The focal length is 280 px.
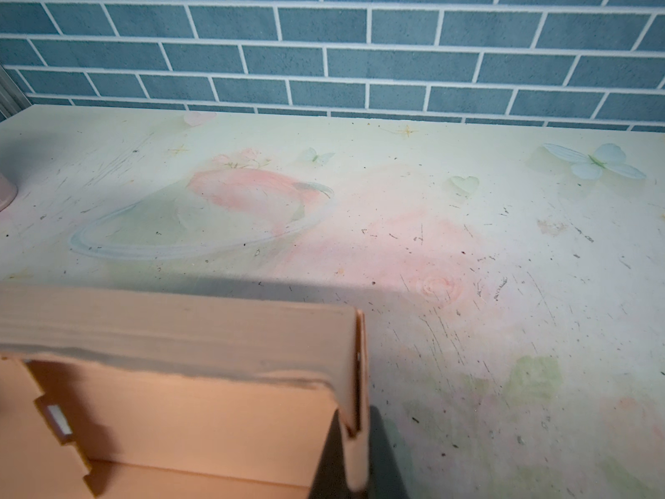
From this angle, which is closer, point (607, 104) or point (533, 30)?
point (533, 30)

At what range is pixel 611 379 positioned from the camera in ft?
0.615

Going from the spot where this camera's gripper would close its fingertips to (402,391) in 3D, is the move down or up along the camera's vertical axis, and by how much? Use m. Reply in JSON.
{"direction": "down", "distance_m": 0.040}

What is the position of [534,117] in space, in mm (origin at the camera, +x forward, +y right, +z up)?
(430, 321, 195)

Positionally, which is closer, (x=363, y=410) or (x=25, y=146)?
(x=363, y=410)

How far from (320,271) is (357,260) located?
38 mm

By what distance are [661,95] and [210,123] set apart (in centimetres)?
68.0

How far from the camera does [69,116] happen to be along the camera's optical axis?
51.8cm

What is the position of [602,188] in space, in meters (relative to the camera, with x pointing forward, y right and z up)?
(0.325, 0.332, 0.069)

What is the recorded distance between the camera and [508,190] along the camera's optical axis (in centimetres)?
33.2

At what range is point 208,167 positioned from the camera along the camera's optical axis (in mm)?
394

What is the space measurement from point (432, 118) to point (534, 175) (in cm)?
18.5

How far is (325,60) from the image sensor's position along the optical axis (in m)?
0.434

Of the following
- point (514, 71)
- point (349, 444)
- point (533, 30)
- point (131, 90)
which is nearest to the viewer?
point (349, 444)

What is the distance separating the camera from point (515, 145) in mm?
396

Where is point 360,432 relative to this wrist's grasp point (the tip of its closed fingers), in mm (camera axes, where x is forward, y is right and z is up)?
(-16, 1, 5)

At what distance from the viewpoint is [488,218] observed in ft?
0.991

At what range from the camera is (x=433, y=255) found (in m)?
0.272

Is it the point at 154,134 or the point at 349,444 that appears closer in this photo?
the point at 349,444

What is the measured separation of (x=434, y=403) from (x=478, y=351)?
0.054 meters

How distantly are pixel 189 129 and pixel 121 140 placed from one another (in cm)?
9.6

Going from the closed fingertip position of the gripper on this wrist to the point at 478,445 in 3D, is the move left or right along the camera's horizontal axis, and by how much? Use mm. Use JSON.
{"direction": "right", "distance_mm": 86}

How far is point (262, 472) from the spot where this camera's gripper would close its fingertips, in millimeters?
82

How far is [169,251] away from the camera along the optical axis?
0.295 m

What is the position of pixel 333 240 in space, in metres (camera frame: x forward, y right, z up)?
(0.292, 0.002, 0.007)

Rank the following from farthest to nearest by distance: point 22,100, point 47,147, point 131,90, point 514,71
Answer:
1. point 22,100
2. point 131,90
3. point 47,147
4. point 514,71

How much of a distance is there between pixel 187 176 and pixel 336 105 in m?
0.256
